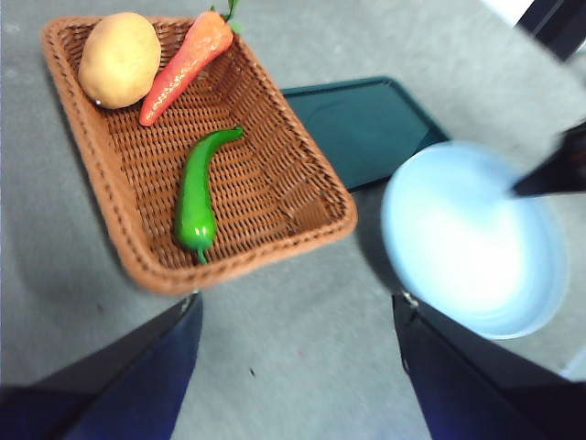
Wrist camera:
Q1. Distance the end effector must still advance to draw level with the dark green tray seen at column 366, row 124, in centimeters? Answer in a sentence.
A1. The gripper's remaining advance to be level with the dark green tray seen at column 366, row 124 is 43.9 centimeters.

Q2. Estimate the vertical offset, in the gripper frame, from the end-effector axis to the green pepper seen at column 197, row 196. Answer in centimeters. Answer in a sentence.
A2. The up/down offset of the green pepper seen at column 197, row 196 from the tool axis, in gripper coordinates, is 3.1 centimeters down.

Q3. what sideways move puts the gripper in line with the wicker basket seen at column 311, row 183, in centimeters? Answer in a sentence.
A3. Centering the tool tip on the wicker basket seen at column 311, row 183 calls for a sideways translation of 1.1 centimeters to the right.

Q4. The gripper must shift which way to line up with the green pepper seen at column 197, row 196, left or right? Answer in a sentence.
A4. For alignment with the green pepper seen at column 197, row 196, the direction of travel is left.

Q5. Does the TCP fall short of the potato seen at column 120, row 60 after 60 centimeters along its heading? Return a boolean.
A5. False

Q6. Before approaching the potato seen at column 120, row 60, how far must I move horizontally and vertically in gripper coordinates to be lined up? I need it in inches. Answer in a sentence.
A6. To line the gripper up with the potato seen at column 120, row 60 in its own frame, it should move 6.1 inches to the left and 3.0 inches up.

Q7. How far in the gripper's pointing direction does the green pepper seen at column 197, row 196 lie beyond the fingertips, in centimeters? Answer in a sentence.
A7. Projected onto the approach axis, the distance from the fingertips to the green pepper seen at column 197, row 196 comes to 21.6 centimeters.

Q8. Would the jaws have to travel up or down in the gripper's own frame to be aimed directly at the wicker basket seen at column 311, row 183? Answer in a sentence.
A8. To aim directly at the wicker basket seen at column 311, row 183, the end effector must shift, in its own frame, down.

